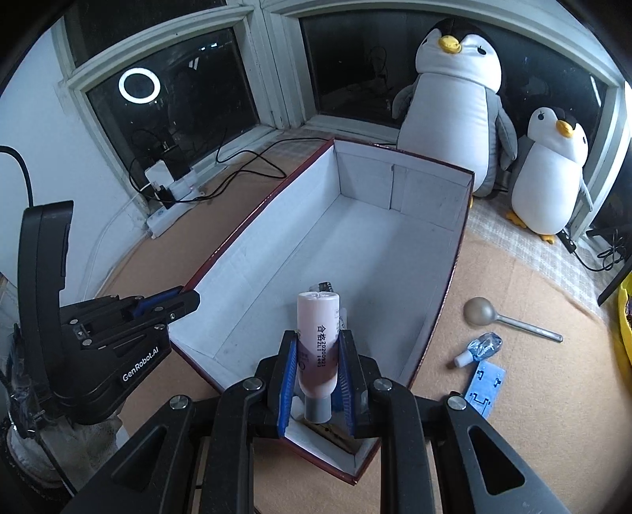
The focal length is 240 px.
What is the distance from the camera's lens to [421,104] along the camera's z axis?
278 mm

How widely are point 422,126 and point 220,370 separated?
1.359ft

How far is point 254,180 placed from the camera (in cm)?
44.8

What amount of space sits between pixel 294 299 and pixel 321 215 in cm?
14.0

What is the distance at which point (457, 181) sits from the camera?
24.4 centimetres

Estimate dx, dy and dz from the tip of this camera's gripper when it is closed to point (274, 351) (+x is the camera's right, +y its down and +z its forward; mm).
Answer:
(-47, 47, 124)

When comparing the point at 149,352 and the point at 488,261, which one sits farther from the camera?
the point at 488,261

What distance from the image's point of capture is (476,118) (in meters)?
0.233

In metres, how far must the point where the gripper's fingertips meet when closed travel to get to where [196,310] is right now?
0.140

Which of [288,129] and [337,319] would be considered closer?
[337,319]

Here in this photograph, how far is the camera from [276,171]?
455mm

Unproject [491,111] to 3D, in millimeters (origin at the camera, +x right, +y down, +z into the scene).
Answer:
(245, -231, 218)

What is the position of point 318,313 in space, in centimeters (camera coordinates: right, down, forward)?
(0.0, 1.8, 11.2)

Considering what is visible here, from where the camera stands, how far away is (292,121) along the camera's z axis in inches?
22.03

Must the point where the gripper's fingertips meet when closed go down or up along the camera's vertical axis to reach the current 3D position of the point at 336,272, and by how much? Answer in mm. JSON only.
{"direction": "up", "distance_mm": 40}

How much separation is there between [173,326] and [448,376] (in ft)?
0.891

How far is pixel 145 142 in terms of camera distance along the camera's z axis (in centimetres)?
33.1

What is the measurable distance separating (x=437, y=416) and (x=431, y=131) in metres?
0.366

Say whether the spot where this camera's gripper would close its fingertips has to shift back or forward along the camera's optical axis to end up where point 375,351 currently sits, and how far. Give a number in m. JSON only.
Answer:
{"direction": "forward", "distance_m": 0.110}

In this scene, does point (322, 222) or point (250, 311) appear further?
point (322, 222)

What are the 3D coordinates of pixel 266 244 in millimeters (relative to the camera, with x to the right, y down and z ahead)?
(-58, -34, 269)

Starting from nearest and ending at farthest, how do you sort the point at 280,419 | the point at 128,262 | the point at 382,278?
the point at 280,419 → the point at 382,278 → the point at 128,262

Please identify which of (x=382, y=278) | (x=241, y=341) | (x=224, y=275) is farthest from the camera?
(x=382, y=278)

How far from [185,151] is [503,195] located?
26.88 inches

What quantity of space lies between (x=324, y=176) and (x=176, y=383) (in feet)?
1.091

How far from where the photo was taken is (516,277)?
0.253m

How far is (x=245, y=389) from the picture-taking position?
0.074 m
